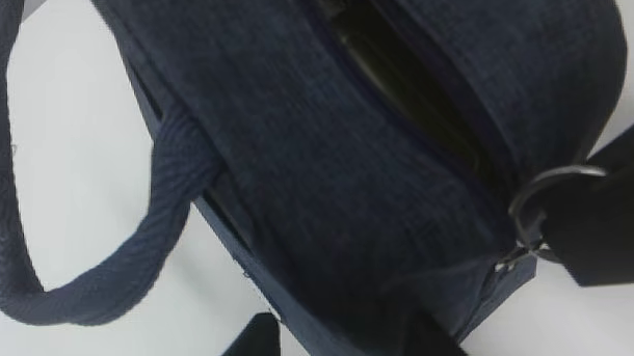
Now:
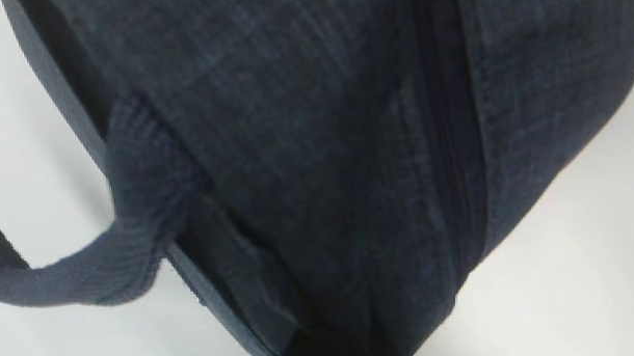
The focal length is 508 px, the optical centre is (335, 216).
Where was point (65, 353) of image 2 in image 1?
out of view
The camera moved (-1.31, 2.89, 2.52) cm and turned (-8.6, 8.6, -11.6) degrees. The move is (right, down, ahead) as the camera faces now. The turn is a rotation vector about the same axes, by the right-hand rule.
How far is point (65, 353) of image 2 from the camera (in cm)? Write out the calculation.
In image 1: out of view, so can't triangulate
Depth ≈ 21.7 cm
